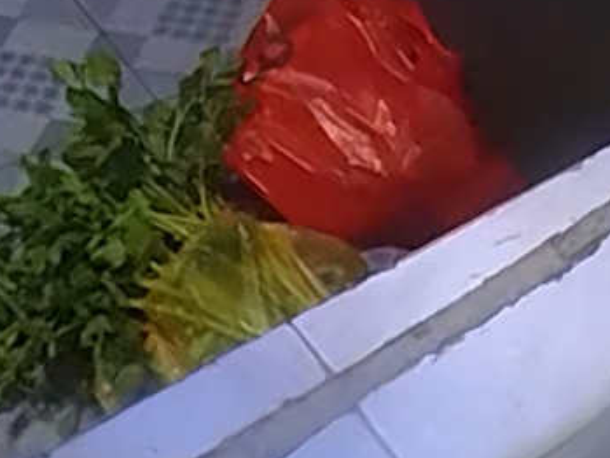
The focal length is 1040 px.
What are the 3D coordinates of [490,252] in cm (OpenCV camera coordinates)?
(8.0, 1.0, 44.7)

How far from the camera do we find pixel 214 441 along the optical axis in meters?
0.40

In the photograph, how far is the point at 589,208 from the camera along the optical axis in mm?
463

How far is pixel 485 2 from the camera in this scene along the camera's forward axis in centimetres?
125.6

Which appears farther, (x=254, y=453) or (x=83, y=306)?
(x=83, y=306)

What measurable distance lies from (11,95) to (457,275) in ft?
4.02

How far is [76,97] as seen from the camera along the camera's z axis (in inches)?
49.61

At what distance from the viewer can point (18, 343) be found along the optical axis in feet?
3.94

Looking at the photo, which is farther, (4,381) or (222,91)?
(222,91)

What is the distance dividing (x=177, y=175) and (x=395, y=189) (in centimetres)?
26.1

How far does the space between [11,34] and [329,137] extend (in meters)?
0.60

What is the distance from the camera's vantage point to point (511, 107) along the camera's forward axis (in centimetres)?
128.6

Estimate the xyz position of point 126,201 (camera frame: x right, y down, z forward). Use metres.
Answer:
(-0.204, -0.032, 1.214)

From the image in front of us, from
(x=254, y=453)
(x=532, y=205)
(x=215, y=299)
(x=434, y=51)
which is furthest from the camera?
(x=434, y=51)

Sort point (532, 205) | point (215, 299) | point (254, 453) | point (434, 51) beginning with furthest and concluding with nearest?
point (434, 51) → point (215, 299) → point (532, 205) → point (254, 453)

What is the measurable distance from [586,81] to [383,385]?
848 millimetres

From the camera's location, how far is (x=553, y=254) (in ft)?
1.47

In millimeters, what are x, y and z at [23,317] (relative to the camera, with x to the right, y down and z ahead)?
(-309, 96, 1186)

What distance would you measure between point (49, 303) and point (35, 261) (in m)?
0.05

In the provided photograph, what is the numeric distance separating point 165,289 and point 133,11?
26.79 inches

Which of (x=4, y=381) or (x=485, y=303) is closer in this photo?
(x=485, y=303)

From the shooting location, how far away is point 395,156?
4.072 feet

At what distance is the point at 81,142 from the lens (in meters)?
1.26
